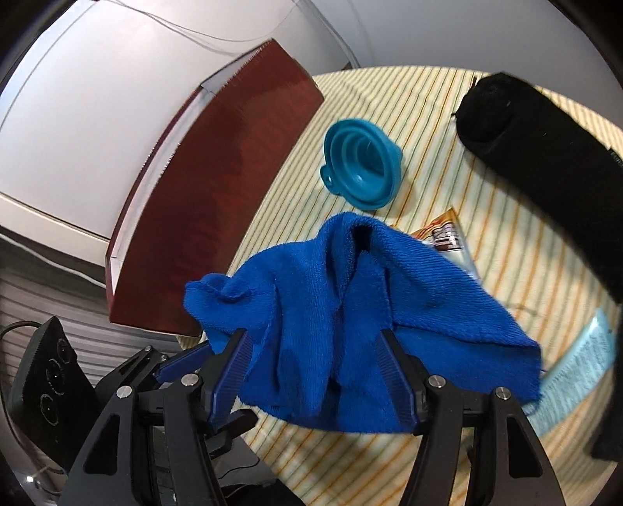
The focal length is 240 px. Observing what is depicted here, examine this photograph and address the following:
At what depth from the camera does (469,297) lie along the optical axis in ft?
0.30

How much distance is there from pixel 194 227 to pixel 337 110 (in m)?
0.18

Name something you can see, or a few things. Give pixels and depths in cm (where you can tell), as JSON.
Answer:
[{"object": "pale blue tube", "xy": [579, 362]}, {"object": "towel", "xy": [350, 323], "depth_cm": 12.4}, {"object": "printed wrapper", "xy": [443, 234], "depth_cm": 10.7}]

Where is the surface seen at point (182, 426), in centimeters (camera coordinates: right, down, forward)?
(-3.7, 4.4, 5.0)

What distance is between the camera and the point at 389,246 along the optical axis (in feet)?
0.34

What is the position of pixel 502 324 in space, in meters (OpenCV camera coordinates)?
(0.090, 0.025, 0.086)

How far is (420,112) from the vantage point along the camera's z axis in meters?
0.15

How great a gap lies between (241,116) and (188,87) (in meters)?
0.21

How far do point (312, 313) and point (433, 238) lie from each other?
2.86 inches

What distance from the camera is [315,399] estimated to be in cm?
11.0

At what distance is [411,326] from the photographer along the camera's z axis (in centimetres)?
11.2

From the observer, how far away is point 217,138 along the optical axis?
0.16 metres

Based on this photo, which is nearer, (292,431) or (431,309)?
(431,309)

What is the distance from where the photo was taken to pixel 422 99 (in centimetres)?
15.2

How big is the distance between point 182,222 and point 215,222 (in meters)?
0.03

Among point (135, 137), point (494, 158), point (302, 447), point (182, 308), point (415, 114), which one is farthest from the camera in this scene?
point (135, 137)

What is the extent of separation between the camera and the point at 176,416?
0.174 feet

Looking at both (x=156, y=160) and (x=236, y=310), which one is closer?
(x=236, y=310)
